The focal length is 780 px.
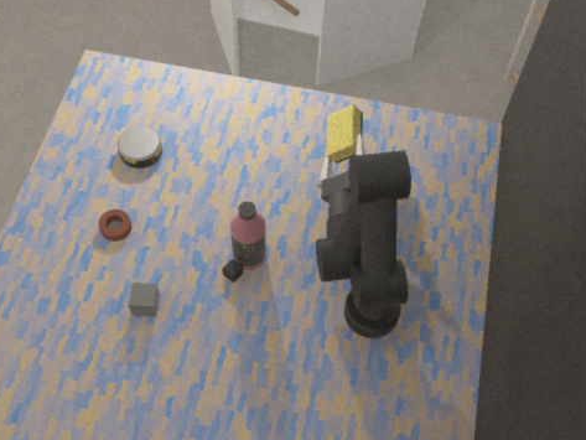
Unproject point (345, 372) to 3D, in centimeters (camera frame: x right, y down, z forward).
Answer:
(8.9, 26.0, 133.0)

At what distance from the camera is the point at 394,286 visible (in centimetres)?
125.6

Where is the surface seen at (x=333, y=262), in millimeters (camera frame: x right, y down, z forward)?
(69, 71, 1311)

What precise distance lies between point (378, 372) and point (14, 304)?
0.65 m

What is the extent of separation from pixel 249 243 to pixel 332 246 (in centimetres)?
14.5

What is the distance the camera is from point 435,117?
1.63m

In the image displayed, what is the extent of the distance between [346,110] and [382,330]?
0.42m

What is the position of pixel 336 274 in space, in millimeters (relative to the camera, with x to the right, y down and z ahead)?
(73, 92, 1322)

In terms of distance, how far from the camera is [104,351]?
134.0 cm

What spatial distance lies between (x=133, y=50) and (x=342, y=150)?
5.121ft

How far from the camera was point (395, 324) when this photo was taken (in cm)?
135.8

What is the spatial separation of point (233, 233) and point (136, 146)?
31.9cm

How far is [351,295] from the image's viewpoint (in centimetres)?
136.8

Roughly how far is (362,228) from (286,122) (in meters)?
0.45

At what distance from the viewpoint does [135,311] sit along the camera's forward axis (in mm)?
1362

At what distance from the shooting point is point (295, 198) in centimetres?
151.4

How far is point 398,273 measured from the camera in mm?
1262

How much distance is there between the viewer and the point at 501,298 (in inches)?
50.28
